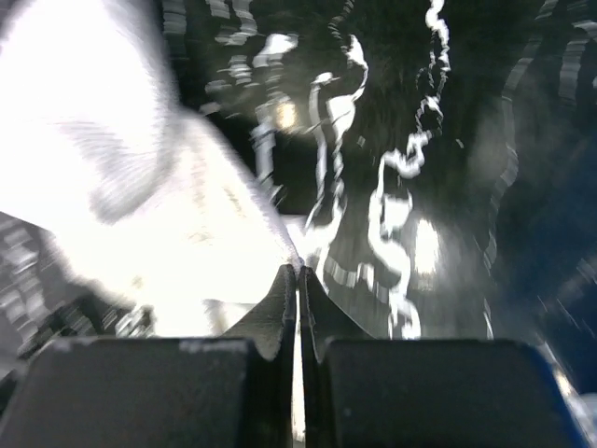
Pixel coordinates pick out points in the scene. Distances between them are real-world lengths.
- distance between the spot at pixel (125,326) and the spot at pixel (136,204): 6.2 in.
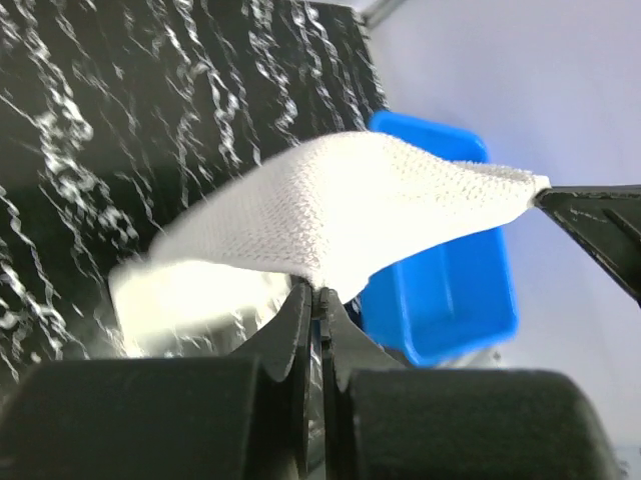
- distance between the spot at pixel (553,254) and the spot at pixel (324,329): 30.3 in.
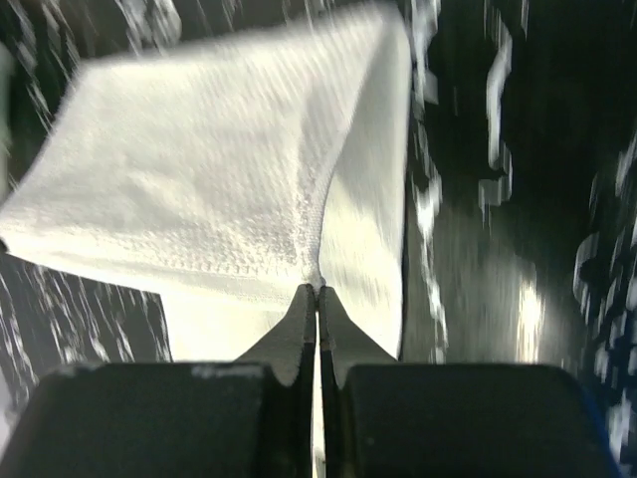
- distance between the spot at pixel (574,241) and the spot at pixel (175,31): 11.6 in.
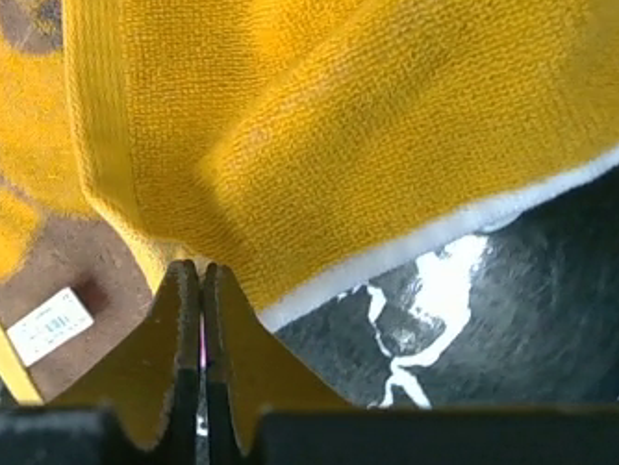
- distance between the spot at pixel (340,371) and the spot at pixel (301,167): 3.6 in.
